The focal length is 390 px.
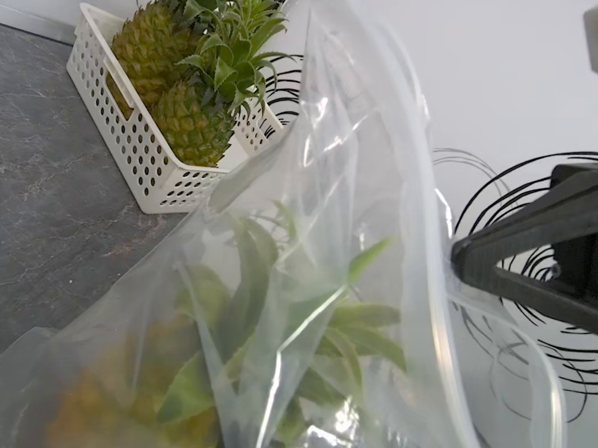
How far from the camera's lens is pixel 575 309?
0.186m

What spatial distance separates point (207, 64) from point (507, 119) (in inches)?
18.98

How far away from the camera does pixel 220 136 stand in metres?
0.406

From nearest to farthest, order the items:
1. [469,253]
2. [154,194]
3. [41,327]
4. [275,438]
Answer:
[275,438] → [469,253] → [41,327] → [154,194]

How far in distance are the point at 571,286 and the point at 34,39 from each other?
1.916ft

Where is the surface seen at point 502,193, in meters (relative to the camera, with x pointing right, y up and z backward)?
(0.305, 0.044, -0.653)

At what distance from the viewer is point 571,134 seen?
0.612 m

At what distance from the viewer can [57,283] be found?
0.930 ft

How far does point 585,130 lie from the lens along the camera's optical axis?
605mm

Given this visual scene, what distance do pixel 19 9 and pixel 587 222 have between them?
0.619 meters

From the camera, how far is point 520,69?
0.628 m

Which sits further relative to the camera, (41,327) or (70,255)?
(70,255)

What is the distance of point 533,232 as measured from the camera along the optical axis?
18.0 centimetres

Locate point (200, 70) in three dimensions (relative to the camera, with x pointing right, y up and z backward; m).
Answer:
(-0.099, 0.141, -0.368)

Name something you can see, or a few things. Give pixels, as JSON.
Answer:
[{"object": "pineapple", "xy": [133, 416]}]

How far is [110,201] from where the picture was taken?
383 millimetres

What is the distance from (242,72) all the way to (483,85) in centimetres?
43.6

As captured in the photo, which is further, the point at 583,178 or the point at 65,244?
the point at 65,244
